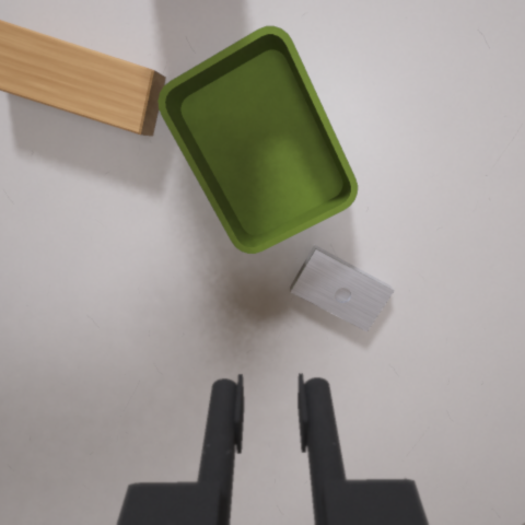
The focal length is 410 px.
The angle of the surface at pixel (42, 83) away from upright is 90°.
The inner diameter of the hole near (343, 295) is 0.5 inches.
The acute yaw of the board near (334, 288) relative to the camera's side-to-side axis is 28°.
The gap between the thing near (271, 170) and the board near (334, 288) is 0.9 inches.
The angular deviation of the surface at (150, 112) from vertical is 1°.
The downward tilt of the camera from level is 74°.
